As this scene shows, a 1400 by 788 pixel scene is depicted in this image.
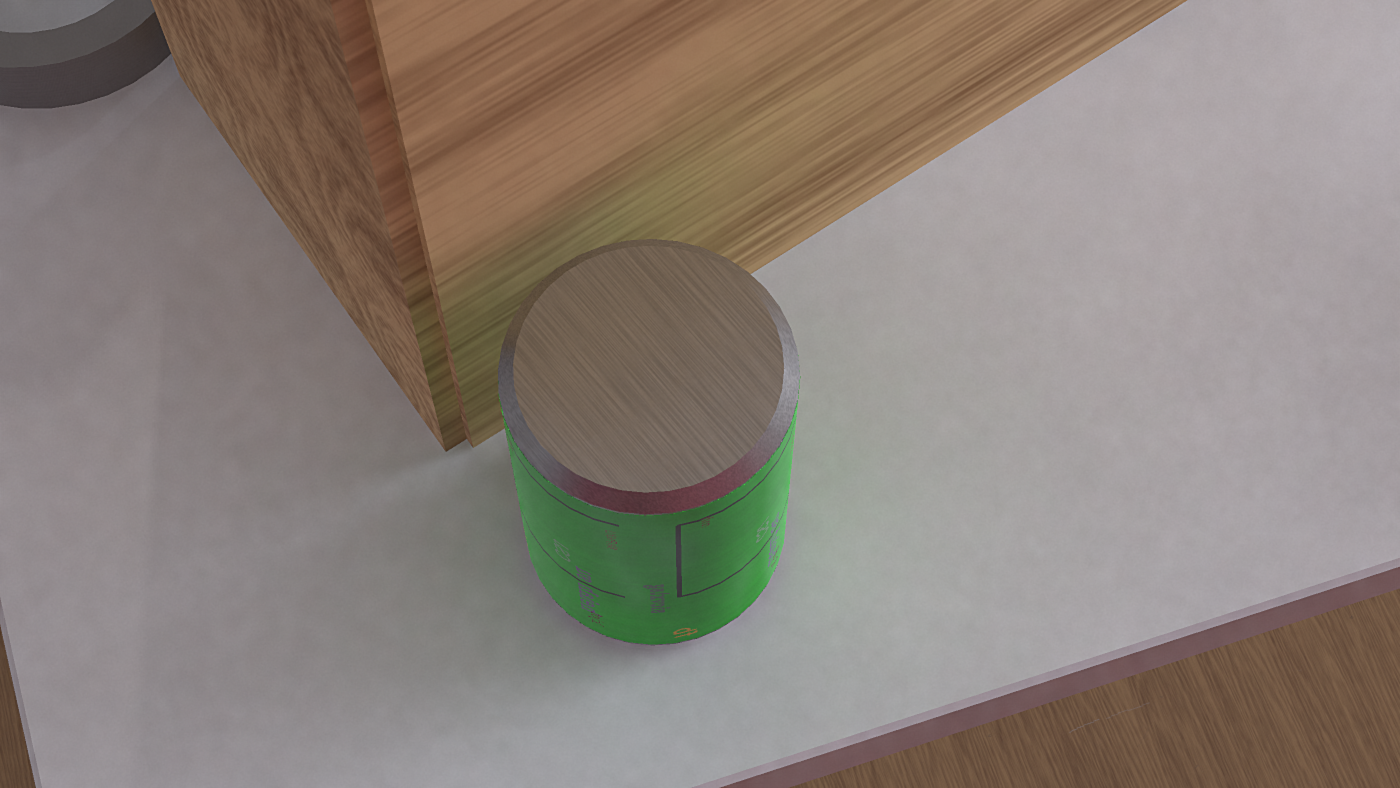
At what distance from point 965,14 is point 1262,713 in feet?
2.966

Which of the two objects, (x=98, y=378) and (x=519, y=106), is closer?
(x=519, y=106)

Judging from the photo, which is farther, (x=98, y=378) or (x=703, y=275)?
(x=98, y=378)

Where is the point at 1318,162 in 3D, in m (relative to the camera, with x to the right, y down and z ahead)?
(0.190, -0.071, 0.716)

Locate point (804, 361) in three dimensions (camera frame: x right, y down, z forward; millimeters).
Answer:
(31, -10, 688)

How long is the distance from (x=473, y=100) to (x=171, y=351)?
0.207 meters

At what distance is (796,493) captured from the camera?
67.1cm

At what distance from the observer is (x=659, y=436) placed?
0.559m

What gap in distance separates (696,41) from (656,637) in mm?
172

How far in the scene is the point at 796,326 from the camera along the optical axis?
2.273 ft

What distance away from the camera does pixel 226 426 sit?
0.679 m

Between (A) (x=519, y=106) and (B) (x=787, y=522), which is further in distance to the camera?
(B) (x=787, y=522)

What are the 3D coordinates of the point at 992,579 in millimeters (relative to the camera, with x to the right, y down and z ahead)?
(83, 53, 661)

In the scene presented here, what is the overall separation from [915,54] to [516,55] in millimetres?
165

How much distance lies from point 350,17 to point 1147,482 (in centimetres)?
30.2

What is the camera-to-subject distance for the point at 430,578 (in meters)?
0.661

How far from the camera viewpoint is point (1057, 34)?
69.6 cm

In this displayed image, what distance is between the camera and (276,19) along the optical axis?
526 millimetres

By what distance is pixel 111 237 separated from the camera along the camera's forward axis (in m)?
0.704

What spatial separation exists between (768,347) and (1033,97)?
0.196 metres

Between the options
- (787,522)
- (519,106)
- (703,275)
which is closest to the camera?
(519,106)

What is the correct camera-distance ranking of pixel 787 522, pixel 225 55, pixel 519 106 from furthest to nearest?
pixel 787 522
pixel 225 55
pixel 519 106

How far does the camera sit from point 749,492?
1.862 ft
